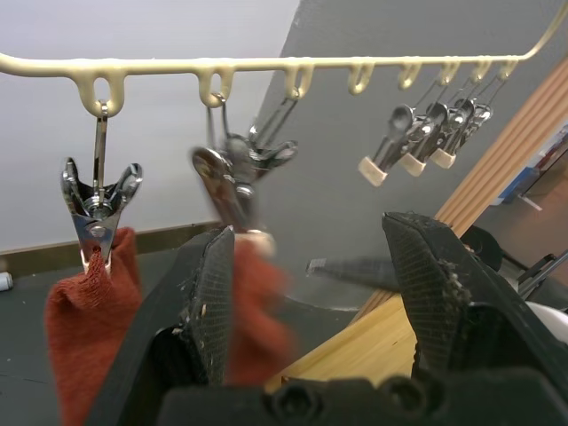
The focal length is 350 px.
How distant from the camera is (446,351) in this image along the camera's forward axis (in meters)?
0.070

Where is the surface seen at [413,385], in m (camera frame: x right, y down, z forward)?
(0.019, 0.027, 0.054)

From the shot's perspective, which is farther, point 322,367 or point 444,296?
point 322,367

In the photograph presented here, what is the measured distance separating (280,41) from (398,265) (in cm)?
99.6

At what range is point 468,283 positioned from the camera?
0.069 m

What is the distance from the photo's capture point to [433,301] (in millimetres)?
75

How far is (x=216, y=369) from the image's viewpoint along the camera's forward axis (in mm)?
73

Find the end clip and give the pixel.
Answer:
[99, 203]

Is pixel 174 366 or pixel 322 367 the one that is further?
pixel 322 367

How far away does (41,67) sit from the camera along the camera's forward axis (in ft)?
0.286

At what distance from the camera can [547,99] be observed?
0.391 metres

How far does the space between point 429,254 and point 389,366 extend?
317mm

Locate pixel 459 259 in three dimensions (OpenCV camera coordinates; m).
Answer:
(0.036, 0.011, 0.074)

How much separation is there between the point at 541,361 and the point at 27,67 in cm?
12.7

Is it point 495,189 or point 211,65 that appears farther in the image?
point 495,189

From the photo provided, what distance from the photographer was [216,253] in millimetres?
89

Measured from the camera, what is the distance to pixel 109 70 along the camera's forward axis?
9.6 cm

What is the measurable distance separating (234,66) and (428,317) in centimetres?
9.0
